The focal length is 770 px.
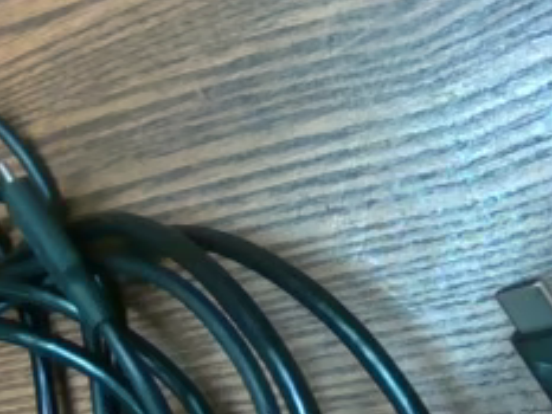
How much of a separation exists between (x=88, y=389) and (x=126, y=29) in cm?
8.3

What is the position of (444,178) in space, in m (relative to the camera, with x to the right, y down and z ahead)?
(0.031, -0.005, 0.149)

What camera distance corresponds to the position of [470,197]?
0.483 ft

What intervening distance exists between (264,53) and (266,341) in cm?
6.0

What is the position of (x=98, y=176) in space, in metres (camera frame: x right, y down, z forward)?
(-0.041, -0.007, 0.175)

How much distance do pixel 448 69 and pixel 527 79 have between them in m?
0.014

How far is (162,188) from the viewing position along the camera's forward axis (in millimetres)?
169

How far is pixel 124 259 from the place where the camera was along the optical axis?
0.534ft

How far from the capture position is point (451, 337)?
146 millimetres

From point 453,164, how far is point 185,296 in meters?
0.058

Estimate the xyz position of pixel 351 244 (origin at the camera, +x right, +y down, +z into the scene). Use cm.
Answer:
(1.5, 0.8, 15.4)

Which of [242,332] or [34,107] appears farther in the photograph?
[34,107]

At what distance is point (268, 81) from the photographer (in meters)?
0.163

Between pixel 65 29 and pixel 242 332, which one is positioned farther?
pixel 65 29

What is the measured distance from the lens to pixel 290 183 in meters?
0.159

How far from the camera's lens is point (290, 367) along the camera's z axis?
144mm

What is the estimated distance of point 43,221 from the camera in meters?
0.162

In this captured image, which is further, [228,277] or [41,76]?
[41,76]

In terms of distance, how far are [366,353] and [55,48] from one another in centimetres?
10.2

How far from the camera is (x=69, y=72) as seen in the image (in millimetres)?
180

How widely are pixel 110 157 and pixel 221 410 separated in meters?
0.062
